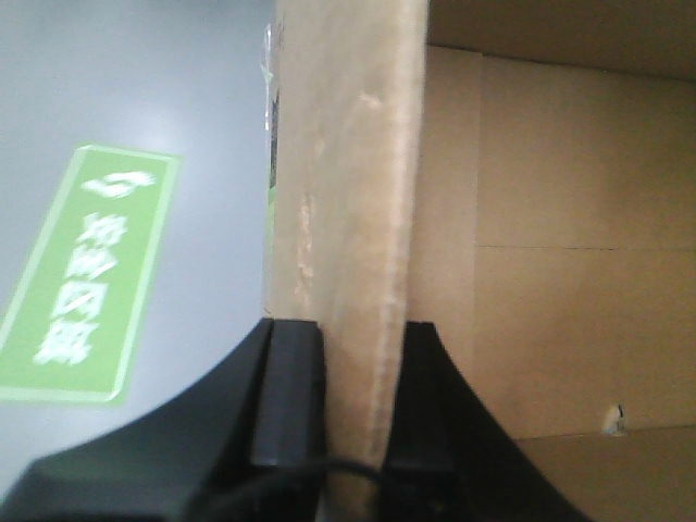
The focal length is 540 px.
Compared to the spot at pixel (361, 277), how much farther from the lens is the spot at pixel (475, 308), in metres? Round it.
0.26 metres farther.
Is it more than 0.26 metres from the camera to the spot at pixel (541, 289)?
Yes.
Please tell me the depth of the spot at pixel (353, 291) as seen from the camera. (in metres) Round it.
That's 0.09 metres.
How far is the spot at pixel (589, 339) away from the spot at pixel (361, 277), in metres? Round it.
Roughly 0.34 metres.
Who's closer to the camera, the spot at pixel (589, 339) or the spot at pixel (423, 398)?
Closer: the spot at pixel (423, 398)
How far into the scene is the spot at pixel (481, 67), counting from the camera, in metres? Round it.
Maybe 0.36 metres.
Say how far the spot at pixel (353, 291) is from the spot at pixel (475, 308). (in metres) Round it.
About 0.28 metres apart.
